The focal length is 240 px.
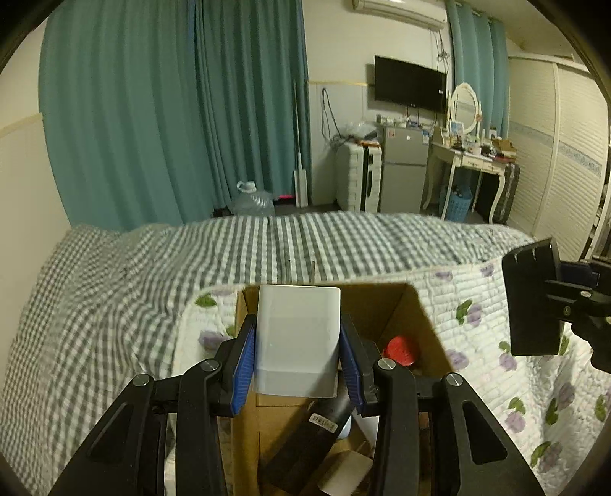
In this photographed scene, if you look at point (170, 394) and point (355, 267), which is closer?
point (170, 394)

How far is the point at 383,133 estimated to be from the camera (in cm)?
144.9

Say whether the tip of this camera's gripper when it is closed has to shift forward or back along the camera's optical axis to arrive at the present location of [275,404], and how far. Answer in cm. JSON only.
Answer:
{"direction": "forward", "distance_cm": 9.7}

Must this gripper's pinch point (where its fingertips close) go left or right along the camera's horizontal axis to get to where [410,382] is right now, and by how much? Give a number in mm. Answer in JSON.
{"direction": "right", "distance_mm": 37}

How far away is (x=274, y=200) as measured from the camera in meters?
2.175

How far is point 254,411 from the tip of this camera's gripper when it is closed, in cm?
15.0

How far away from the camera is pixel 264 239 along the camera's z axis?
0.450 meters

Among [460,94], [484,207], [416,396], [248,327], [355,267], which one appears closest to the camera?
[416,396]

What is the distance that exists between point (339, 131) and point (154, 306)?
1957mm

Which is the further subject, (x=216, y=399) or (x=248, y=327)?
(x=248, y=327)

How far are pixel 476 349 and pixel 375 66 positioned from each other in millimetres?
2049

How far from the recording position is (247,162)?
196.2 cm

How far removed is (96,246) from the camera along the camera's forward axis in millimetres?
482

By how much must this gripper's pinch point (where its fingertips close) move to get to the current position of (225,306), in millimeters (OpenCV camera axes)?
(-96, 28, 178)

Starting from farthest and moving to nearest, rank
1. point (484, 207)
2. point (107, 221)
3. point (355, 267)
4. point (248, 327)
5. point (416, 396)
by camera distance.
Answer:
point (484, 207)
point (107, 221)
point (355, 267)
point (248, 327)
point (416, 396)

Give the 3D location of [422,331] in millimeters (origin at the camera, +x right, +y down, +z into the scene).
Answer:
(126, 70, 205)

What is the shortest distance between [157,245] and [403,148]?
172.4 centimetres

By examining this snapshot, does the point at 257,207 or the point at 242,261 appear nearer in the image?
the point at 242,261

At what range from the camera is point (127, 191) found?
869 millimetres

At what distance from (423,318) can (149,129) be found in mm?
1407

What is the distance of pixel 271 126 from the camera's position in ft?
5.803

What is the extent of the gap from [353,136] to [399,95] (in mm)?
640

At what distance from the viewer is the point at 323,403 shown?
0.640 ft

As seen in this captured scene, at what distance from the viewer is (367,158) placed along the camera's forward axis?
1514mm

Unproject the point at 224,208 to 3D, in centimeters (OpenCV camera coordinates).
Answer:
(-65.7, -48.5, 204.0)

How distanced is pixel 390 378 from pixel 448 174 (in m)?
2.096

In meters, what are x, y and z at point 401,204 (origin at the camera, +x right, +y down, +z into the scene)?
(0.863, -0.470, 1.764)
